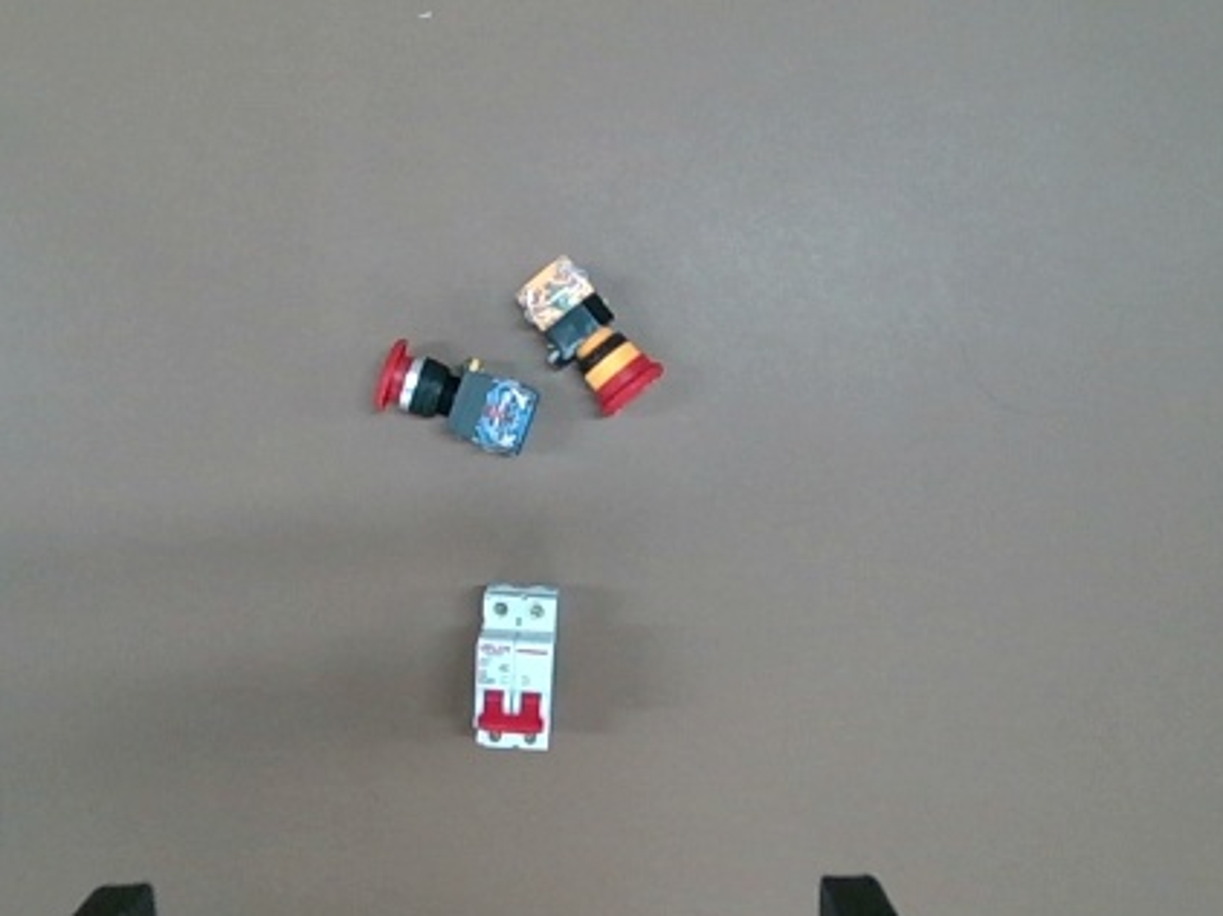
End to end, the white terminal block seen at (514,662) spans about 76 millimeters.
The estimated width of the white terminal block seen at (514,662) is 37 millimeters.
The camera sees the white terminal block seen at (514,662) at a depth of 529 millimeters.
